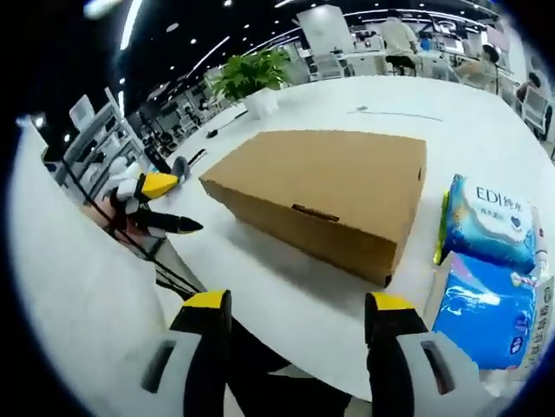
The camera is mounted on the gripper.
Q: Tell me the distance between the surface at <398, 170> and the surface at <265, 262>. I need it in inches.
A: 8.1 inches
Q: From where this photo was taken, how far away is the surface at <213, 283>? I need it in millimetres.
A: 264 millimetres
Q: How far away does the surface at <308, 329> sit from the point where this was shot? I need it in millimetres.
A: 174 millimetres
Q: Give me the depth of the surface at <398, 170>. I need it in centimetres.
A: 14.0 centimetres
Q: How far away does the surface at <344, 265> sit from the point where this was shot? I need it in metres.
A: 0.189 metres
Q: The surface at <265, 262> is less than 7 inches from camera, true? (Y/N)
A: N
